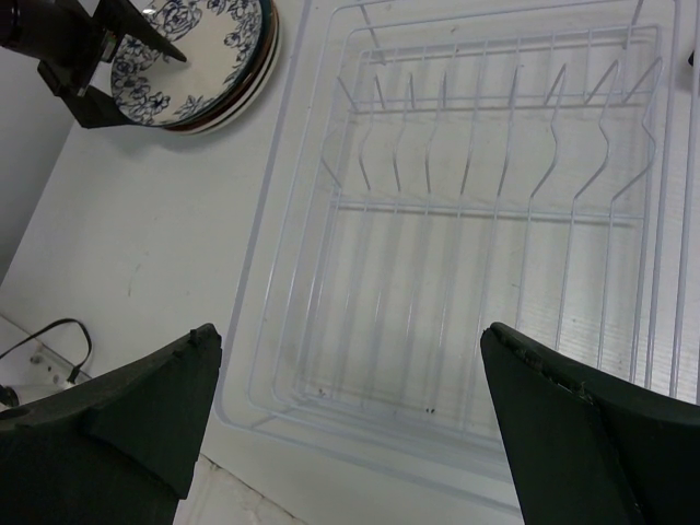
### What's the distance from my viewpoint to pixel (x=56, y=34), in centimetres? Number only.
41.0

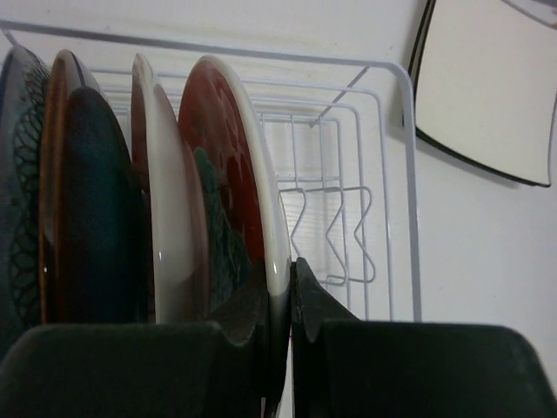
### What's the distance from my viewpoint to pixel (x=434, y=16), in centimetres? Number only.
38.3

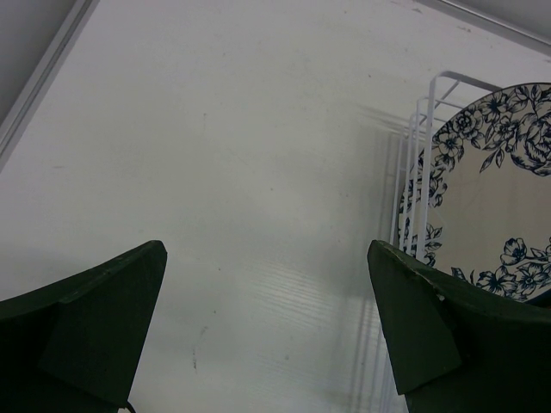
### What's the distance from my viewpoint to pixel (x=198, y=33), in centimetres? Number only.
43.5

